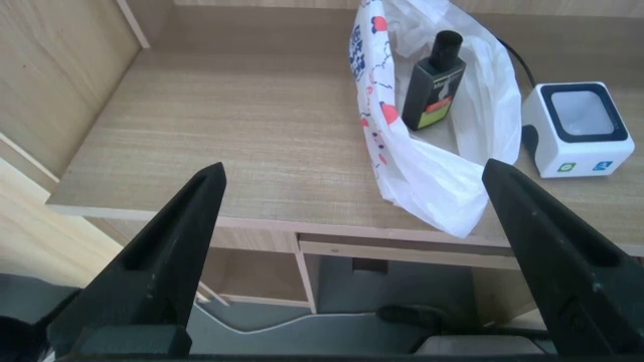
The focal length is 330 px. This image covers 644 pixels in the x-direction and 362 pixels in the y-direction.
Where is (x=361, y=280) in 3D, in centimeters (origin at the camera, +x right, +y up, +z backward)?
(12.3, -26.9, -96.8)

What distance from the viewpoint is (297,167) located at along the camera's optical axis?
0.408 meters

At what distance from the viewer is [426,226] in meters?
0.362

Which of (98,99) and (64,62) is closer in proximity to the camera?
(64,62)

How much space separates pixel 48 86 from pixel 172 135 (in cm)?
14.9

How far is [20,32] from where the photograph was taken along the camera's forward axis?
36.4cm

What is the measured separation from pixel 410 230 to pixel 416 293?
2.166 ft

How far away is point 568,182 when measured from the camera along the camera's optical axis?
15.66 inches

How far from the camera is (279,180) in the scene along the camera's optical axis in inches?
15.64

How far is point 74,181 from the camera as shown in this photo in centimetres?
40.7

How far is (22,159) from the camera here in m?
0.384

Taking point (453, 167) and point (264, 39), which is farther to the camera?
point (264, 39)

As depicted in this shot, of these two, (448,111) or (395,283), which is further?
(395,283)

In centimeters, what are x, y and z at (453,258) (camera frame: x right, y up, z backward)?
(18.0, -9.6, -44.5)

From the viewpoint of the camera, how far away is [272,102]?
471 mm

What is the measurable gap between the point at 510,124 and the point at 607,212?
0.174 meters

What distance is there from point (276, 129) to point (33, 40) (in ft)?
0.951

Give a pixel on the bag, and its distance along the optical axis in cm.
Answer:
[433, 131], 43.4 cm
